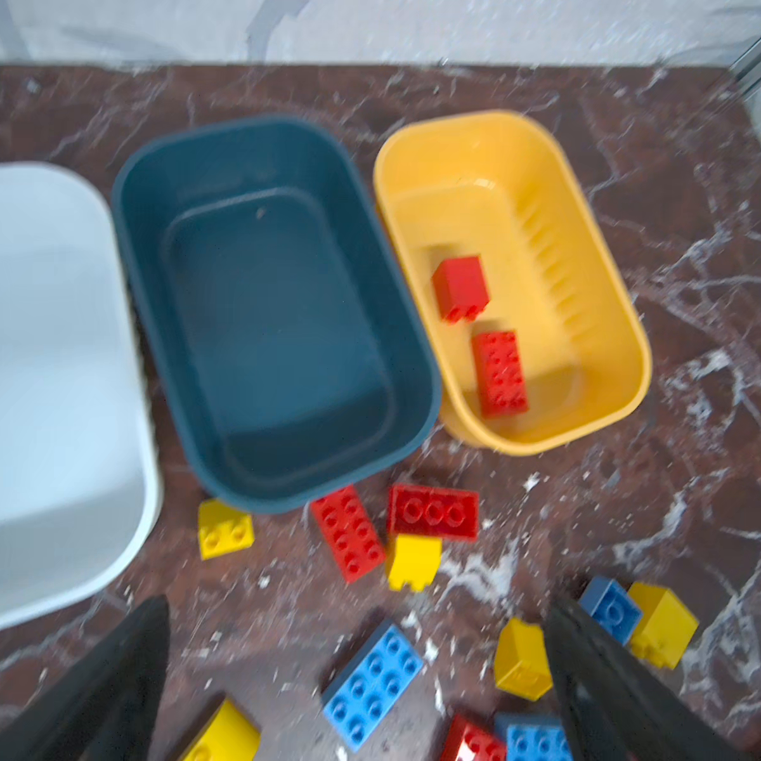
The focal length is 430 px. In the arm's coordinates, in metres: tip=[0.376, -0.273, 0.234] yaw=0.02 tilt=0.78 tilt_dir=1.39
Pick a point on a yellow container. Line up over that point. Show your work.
Yellow container: at (479, 188)
Going straight down, the gripper lands at: (292, 551)
Offset right in the image ≈ 0.161 m
Offset up in the image ≈ 0.295 m
Image right, in the arm's axes = (cos(yaw), sin(yaw)) = (cos(0.02), sin(0.02)) = (1.000, 0.020)
Image up, in the arm's axes = (-sin(yaw), cos(yaw)) = (-0.020, 1.000)
Move = offset right × image right + offset up × image up = 0.161 × (1.000, 0.020) + 0.295 × (-0.020, 1.000) = (0.155, 0.298) m
New position = tip + move = (0.376, -0.273) + (0.155, 0.298) = (0.531, 0.025) m
Distance to move = √(0.155² + 0.298²) = 0.336 m
Lined up before the move (within 0.02 m)? 0.336 ≥ 0.02, so no
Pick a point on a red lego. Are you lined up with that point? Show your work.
Red lego: at (347, 529)
Going straight down, the gripper lands at: (292, 551)
Offset right in the image ≈ 0.036 m
Offset up in the image ≈ 0.013 m
Image right, in the arm's axes = (cos(yaw), sin(yaw)) = (cos(0.02), sin(0.02)) = (1.000, 0.020)
Image up, in the arm's axes = (-sin(yaw), cos(yaw)) = (-0.020, 1.000)
Move = offset right × image right + offset up × image up = 0.036 × (1.000, 0.020) + 0.013 × (-0.020, 1.000) = (0.036, 0.014) m
New position = tip + move = (0.376, -0.273) + (0.036, 0.014) = (0.412, -0.259) m
Distance to move = √(0.036² + 0.014²) = 0.039 m
Lined up (within 0.02 m)? 0.039 ≥ 0.02, so no
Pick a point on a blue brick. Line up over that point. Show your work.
Blue brick: at (377, 675)
Going straight down, the gripper lands at: (292, 551)
Offset right in the image ≈ 0.056 m
Offset up in the image ≈ -0.069 m
Image right, in the arm's axes = (cos(yaw), sin(yaw)) = (cos(0.02), sin(0.02)) = (1.000, 0.020)
Image up, in the arm's axes = (-sin(yaw), cos(yaw)) = (-0.020, 1.000)
Move = offset right × image right + offset up × image up = 0.056 × (1.000, 0.020) + (-0.069) × (-0.020, 1.000) = (0.057, -0.068) m
New position = tip + move = (0.376, -0.273) + (0.057, -0.068) = (0.433, -0.341) m
Distance to move = √(0.057² + (-0.068)²) = 0.089 m
Lined up before the move (within 0.02 m)? 0.089 ≥ 0.02, so no
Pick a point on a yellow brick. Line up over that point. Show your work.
Yellow brick: at (520, 661)
Going straight down, the gripper lands at: (292, 551)
Offset right in the image ≈ 0.151 m
Offset up in the image ≈ -0.066 m
Image right, in the arm's axes = (cos(yaw), sin(yaw)) = (cos(0.02), sin(0.02)) = (1.000, 0.020)
Image up, in the arm's axes = (-sin(yaw), cos(yaw)) = (-0.020, 1.000)
Move = offset right × image right + offset up × image up = 0.151 × (1.000, 0.020) + (-0.066) × (-0.020, 1.000) = (0.152, -0.063) m
New position = tip + move = (0.376, -0.273) + (0.152, -0.063) = (0.528, -0.336) m
Distance to move = √(0.152² + (-0.063)²) = 0.165 m
Lined up before the move (within 0.02 m)? 0.165 ≥ 0.02, so no
